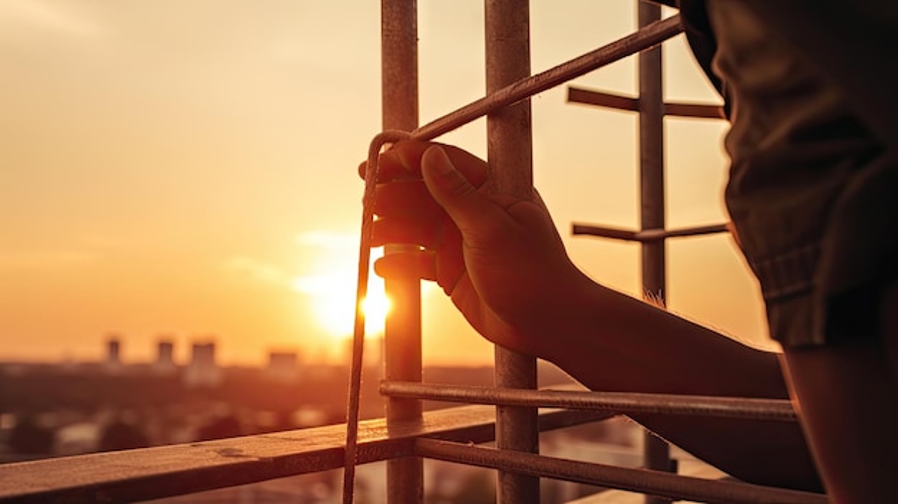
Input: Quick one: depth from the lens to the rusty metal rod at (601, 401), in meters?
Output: 0.874m
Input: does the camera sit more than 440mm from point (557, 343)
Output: Yes
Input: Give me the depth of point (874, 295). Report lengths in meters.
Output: 0.604m
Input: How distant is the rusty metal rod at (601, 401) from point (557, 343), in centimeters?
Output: 10.0cm
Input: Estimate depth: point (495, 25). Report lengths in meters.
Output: 0.996m
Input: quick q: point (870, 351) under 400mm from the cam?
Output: No
